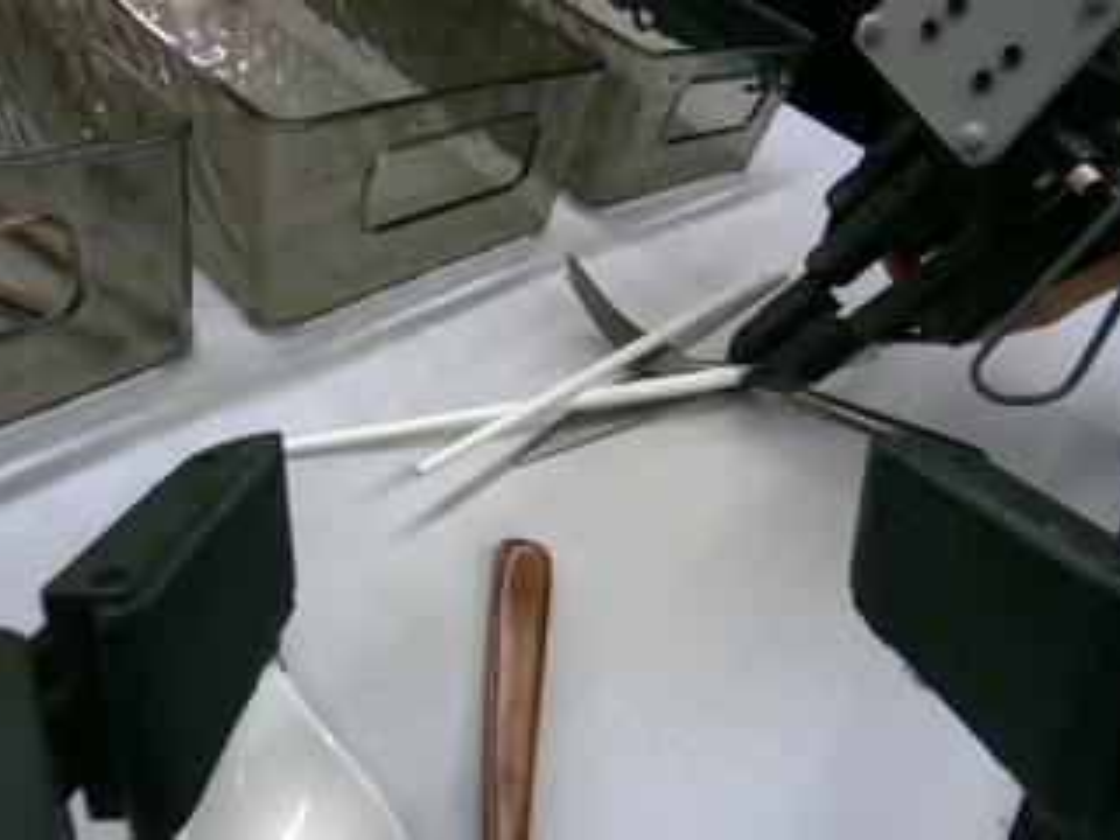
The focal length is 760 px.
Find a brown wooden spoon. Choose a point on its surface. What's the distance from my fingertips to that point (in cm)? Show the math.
Where the fingertips would meet: at (578, 470), depth ~ 11.4 cm
Brown wooden spoon: at (516, 684), depth ~ 18.3 cm
Ahead = object depth - fingertip depth = 18.3 - 11.4 = 6.9 cm
Right of the fingertips ~ -0.9 cm
Down from the fingertips ~ 5.6 cm
Distance = sqrt(ahead**2 + right**2 + down**2) = sqrt(6.9**2 + (-0.9)**2 + 5.6**2) = 8.9 cm
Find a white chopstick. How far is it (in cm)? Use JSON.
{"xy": [526, 414], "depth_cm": 25.6}
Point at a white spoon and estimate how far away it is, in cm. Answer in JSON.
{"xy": [281, 771], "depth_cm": 15.6}
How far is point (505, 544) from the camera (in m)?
0.211
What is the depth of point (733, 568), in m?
0.236
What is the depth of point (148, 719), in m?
0.064
